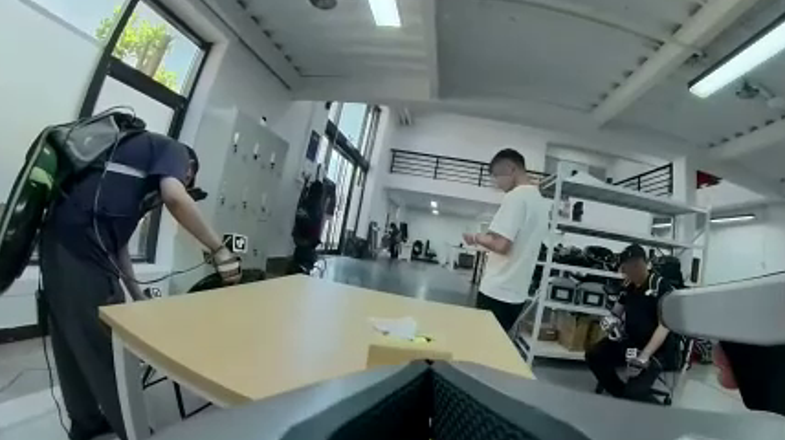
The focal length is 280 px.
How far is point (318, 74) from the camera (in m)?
3.026
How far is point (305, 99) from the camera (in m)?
3.110
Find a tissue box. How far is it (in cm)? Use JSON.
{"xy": [386, 351], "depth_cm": 48.3}
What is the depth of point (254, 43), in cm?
215.0
